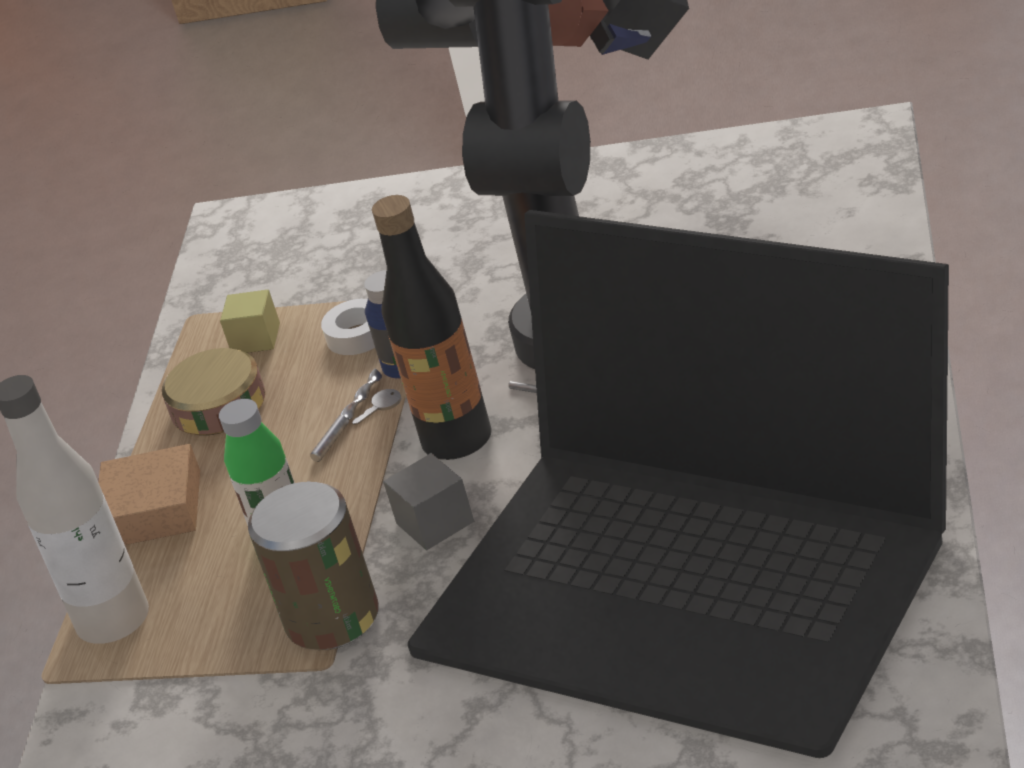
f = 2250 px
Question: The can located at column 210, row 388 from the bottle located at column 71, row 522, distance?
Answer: 0.28 meters

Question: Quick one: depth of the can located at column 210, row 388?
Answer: 1.92 meters

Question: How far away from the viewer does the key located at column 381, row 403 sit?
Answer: 1.91 meters

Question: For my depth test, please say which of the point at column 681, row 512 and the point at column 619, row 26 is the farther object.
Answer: the point at column 619, row 26

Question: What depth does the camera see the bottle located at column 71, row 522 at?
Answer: 1.67 meters

